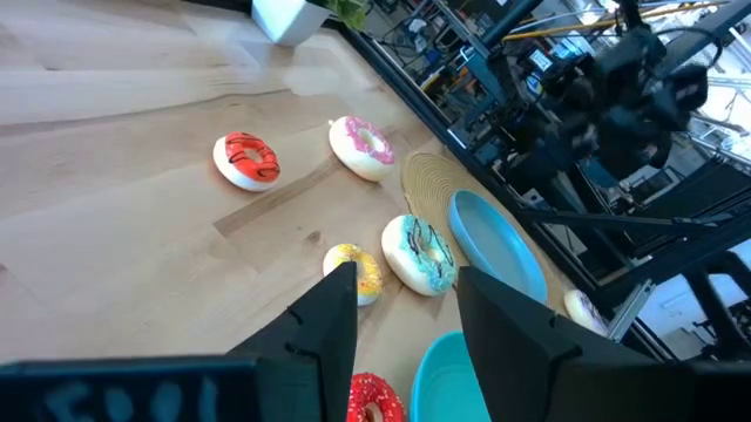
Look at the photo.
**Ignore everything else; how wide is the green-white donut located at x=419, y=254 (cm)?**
Approx. 8.3 centimeters.

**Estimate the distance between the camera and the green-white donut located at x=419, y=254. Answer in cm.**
Approx. 34.9 centimeters.

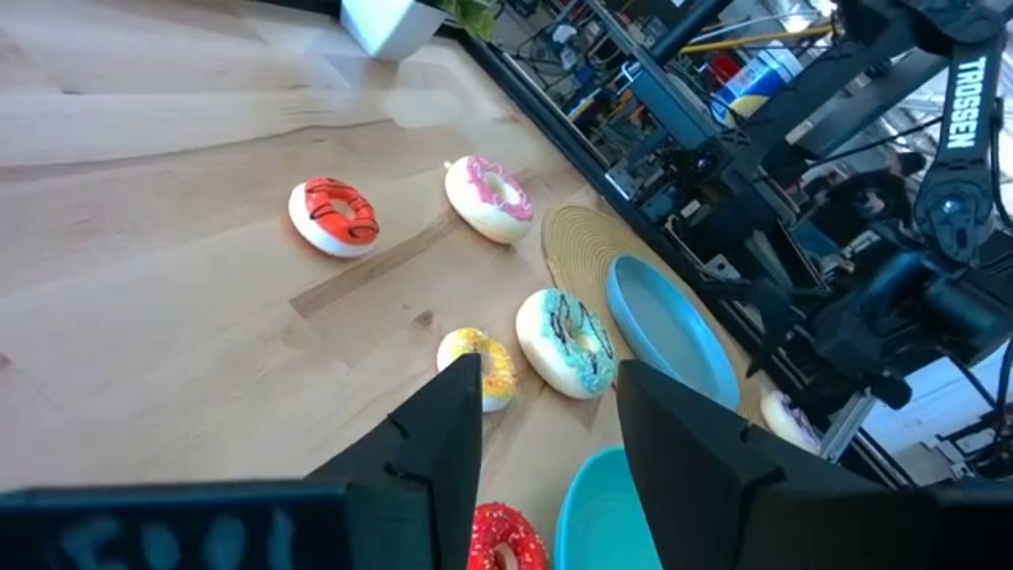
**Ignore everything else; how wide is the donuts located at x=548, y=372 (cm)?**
Approx. 8.4 centimeters.

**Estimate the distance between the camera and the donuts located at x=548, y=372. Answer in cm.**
Approx. 33.4 centimeters.

